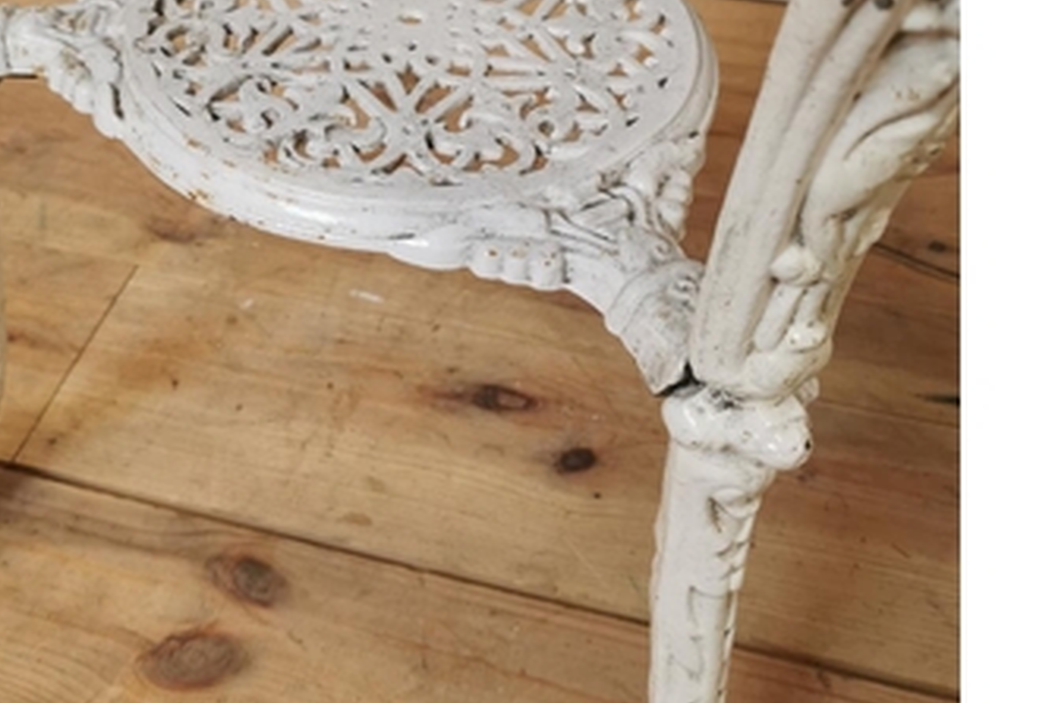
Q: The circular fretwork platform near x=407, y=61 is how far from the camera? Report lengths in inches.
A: 37.3
